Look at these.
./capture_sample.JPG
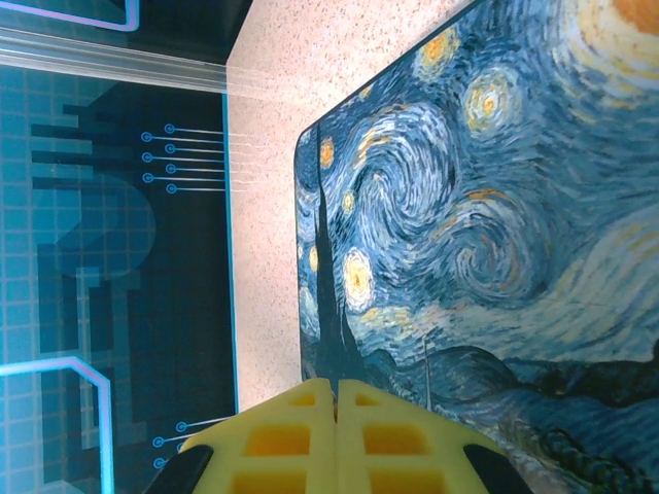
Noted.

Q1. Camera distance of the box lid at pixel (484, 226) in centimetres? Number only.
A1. 10.1

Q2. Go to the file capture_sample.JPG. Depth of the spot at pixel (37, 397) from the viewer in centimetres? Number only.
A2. 62.9

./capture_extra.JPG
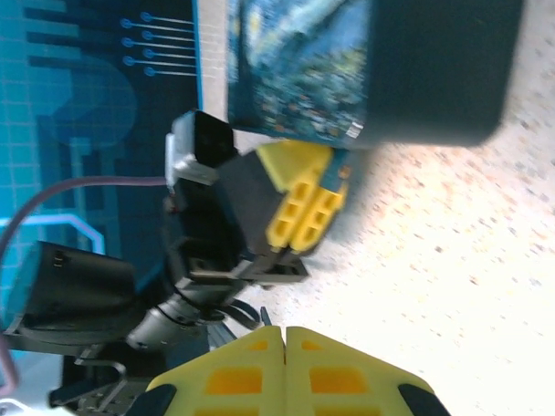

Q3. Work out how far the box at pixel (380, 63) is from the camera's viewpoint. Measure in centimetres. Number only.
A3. 11.9

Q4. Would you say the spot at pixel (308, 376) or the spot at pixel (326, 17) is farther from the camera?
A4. spot at pixel (326, 17)

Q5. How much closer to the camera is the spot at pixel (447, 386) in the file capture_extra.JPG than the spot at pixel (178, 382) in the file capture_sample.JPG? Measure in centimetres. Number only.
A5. 53.1

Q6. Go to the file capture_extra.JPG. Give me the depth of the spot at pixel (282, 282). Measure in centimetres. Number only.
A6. 23.6

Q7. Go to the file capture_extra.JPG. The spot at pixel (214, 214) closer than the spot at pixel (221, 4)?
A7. Yes.

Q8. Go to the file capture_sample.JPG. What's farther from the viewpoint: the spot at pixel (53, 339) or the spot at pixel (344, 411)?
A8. spot at pixel (53, 339)

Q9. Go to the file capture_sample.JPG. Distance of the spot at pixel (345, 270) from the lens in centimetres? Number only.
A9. 15.0

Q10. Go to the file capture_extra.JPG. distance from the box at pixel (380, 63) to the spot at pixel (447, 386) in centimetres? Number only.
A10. 16.8

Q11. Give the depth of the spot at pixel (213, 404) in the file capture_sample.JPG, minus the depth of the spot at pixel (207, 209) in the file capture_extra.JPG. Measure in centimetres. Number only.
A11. 52.3

